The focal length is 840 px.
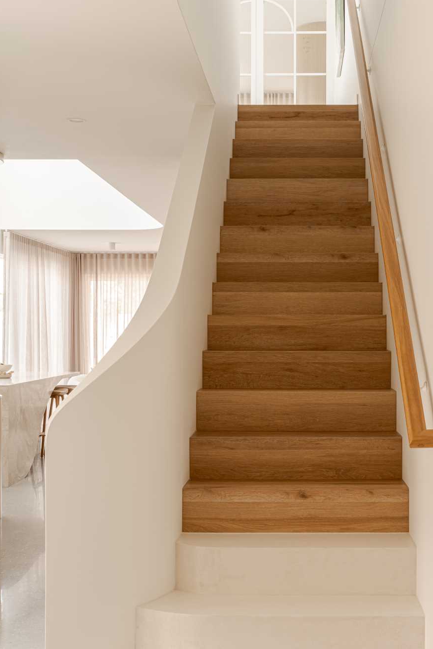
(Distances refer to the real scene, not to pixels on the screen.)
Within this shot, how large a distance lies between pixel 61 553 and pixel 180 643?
507 millimetres

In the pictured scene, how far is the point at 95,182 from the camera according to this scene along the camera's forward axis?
33.7ft

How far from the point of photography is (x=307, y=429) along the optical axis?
390 cm

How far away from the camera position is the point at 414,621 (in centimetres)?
280

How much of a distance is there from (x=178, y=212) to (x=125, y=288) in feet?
33.2

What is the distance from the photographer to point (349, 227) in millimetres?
4950

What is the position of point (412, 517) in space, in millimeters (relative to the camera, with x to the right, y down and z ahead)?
(761, 746, 3230)

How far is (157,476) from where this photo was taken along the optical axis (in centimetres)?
319

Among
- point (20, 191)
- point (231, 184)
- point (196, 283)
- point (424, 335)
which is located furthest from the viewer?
point (20, 191)

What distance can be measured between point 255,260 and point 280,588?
83.3 inches

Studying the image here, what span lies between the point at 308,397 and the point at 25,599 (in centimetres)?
166

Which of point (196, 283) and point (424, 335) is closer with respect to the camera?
point (424, 335)

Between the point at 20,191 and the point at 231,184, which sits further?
the point at 20,191

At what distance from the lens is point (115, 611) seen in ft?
9.70

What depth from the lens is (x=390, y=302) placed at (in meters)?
3.03

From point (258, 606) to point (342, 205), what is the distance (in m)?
2.78

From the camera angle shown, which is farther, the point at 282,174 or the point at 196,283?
the point at 282,174

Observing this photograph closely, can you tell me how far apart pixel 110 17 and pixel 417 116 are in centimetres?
127

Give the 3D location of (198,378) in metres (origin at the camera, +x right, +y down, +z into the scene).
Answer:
(-0.08, 0.26, 4.13)

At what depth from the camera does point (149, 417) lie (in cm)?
319

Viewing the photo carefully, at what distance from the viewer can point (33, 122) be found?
499cm

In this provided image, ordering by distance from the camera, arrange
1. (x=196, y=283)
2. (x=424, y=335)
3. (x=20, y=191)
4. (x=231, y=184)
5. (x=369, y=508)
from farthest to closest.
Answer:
(x=20, y=191)
(x=231, y=184)
(x=196, y=283)
(x=369, y=508)
(x=424, y=335)

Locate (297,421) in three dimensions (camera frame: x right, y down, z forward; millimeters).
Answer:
(375, 449, 3899)
